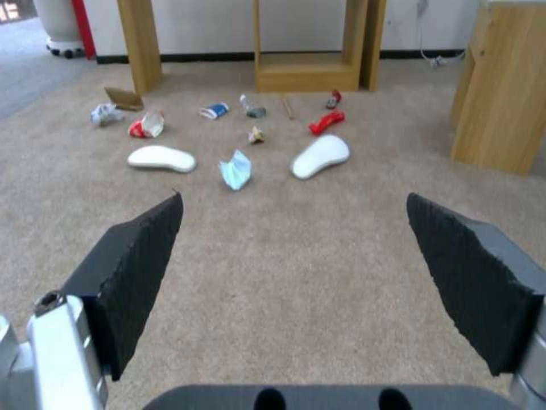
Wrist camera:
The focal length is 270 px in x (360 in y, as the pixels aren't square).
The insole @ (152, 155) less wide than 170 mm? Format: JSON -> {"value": true}
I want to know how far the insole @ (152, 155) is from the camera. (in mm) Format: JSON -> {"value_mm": 1002}
